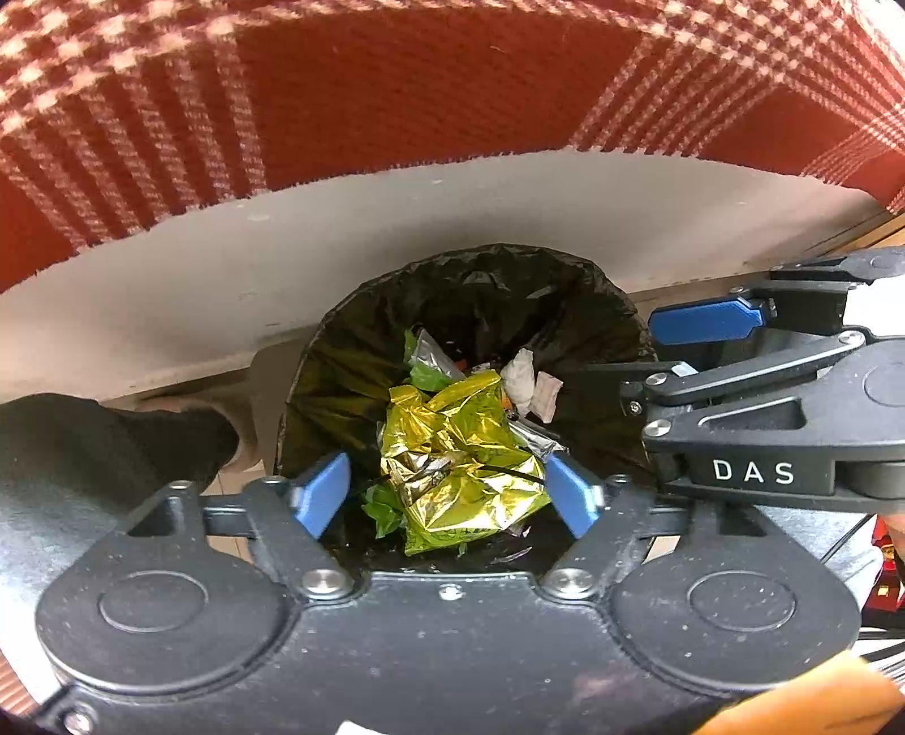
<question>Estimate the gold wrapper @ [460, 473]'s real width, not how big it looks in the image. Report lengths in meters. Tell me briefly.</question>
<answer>The gold wrapper @ [460, 473] has a width of 0.112 m.</answer>
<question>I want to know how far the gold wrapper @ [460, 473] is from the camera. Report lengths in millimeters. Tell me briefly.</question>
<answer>Along the camera's viewing axis, the gold wrapper @ [460, 473] is 345 mm out.</answer>
